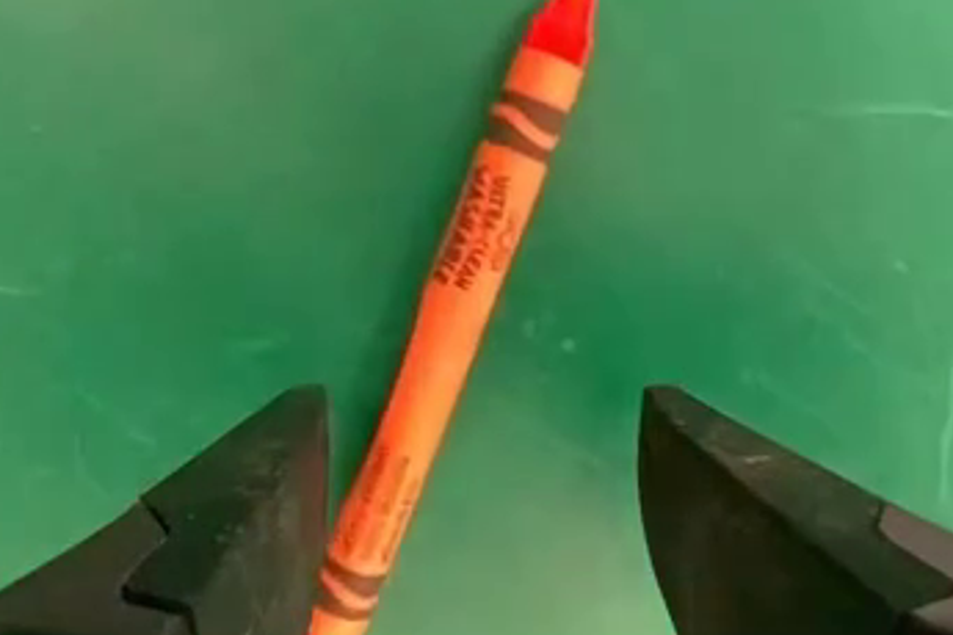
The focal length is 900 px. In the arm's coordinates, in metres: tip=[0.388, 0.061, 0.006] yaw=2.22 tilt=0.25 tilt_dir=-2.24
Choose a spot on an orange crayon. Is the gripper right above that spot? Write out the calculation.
Orange crayon: pixel (465, 318)
Where the gripper would land: (503, 417)
Offset right in the picture: about -0.006 m
Offset up in the picture: about 0.014 m
Picture right, in the arm's axes = (cos(yaw), sin(yaw)) = (cos(2.22), sin(2.22)) = (-0.605, 0.797)
Picture up, in the arm's axes = (-sin(yaw), cos(yaw)) = (-0.797, -0.605)
Move = offset right * picture right + offset up * picture up = -0.006 * (-0.605, 0.797) + 0.014 * (-0.797, -0.605) = (-0.008, -0.013) m
Goal = tip + move = (0.388, 0.061) + (-0.008, -0.013) = (0.380, 0.048) m
Distance to move = sqrt((-0.008)^2 + (-0.013)^2) = 0.015 m
Lined up (within 0.02 m)? 0.015 < 0.02, so yes
